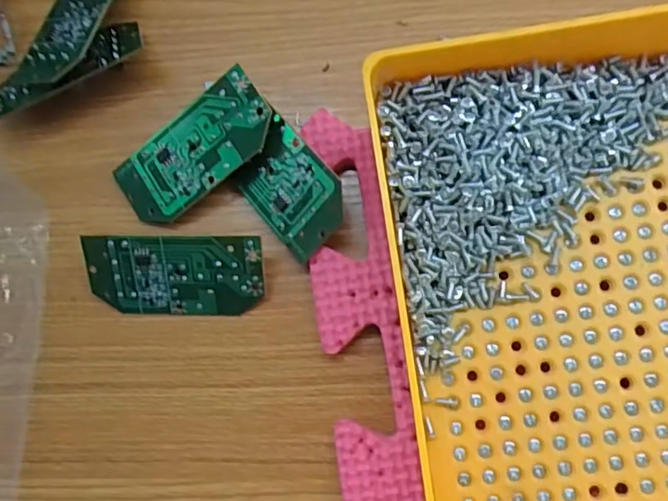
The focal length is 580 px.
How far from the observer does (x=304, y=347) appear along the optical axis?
7.65 inches

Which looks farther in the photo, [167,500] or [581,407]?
[167,500]

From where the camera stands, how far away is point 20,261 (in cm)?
20.0

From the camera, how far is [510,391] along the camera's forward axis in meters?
0.167

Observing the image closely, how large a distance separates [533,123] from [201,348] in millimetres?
128

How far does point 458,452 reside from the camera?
0.166m

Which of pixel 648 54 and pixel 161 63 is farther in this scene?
pixel 161 63

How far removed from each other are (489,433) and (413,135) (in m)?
0.089

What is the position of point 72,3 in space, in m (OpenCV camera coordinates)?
(-0.095, -0.090, 0.210)

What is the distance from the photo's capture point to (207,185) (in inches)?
7.69

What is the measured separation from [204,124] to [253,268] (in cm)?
5.2

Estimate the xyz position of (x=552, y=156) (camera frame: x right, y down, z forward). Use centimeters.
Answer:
(6.4, -2.8, 16.9)

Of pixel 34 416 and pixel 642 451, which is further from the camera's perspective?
pixel 34 416

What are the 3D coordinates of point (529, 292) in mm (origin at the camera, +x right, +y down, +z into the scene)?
(57, 12, 170)

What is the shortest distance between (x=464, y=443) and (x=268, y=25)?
0.522ft

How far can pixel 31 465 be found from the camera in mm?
189

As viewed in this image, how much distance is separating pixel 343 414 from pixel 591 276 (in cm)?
8.8

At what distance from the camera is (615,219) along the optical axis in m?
0.172

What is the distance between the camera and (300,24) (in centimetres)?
21.2

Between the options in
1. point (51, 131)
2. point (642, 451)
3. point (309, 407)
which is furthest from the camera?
point (51, 131)

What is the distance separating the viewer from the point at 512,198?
169 mm

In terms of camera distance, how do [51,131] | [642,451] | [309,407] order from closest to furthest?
[642,451] < [309,407] < [51,131]

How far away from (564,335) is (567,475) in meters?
0.039
